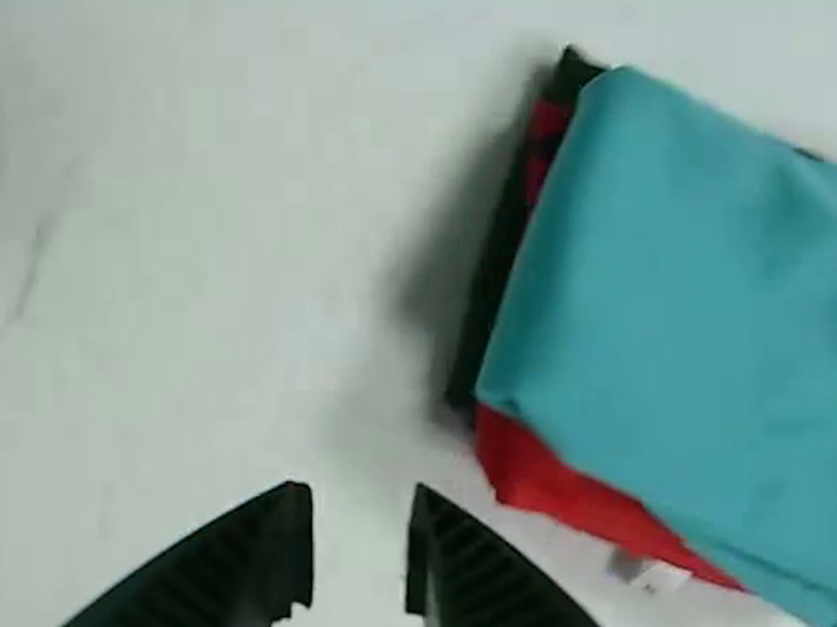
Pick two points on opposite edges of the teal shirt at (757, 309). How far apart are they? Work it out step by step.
Actual size ≈ 14.2 cm
Opposite edges: (662, 561), (816, 155)
Size in the image = √((816 - 662)² + (561 - 155)²) = 434 px
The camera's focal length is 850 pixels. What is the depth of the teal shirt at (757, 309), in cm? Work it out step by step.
Depth = focal length × actual size / size in the image = 850 × 14.2 / 434 = 27.8 cm
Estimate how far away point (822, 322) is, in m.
0.269
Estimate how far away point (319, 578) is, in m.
0.296
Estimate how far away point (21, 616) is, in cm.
28.2
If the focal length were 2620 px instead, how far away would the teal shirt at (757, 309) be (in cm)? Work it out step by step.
Depth = focal length × actual size / size in the image = 2620 × 14.2 / 434 = 85.7 cm
